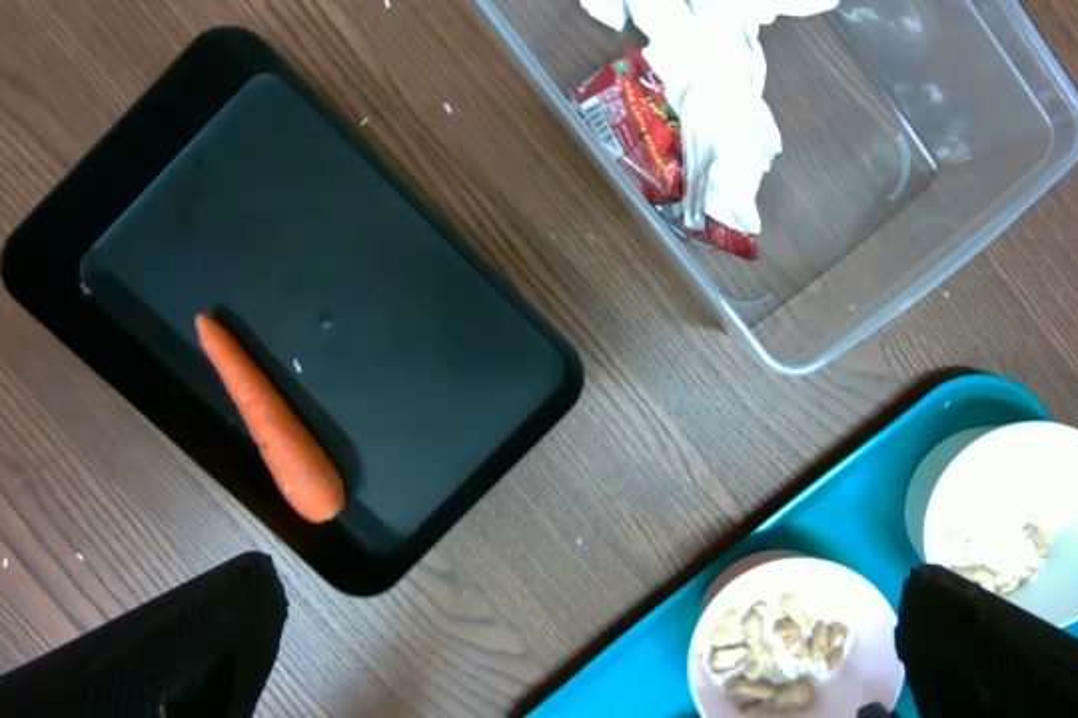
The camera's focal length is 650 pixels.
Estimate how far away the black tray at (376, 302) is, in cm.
36.1
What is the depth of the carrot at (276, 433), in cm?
37.0
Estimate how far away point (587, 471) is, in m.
0.394
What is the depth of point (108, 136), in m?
0.350
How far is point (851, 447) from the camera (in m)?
0.399
